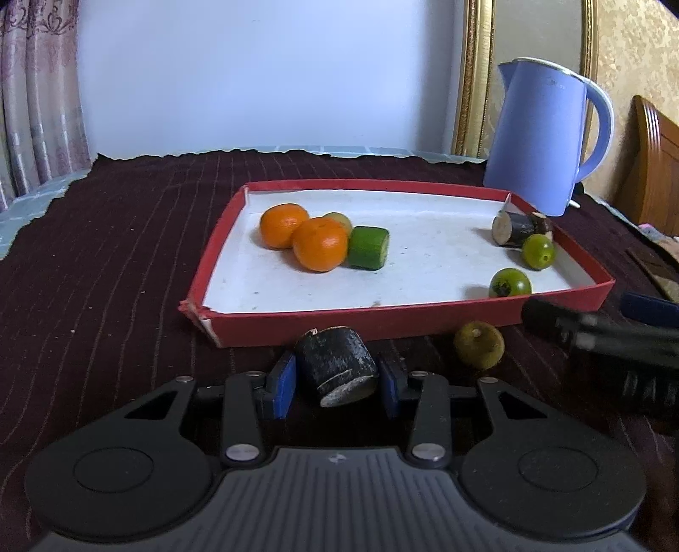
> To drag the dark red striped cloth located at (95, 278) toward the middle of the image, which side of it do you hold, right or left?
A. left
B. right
B
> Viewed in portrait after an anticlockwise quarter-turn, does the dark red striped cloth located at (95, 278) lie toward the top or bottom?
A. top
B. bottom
B
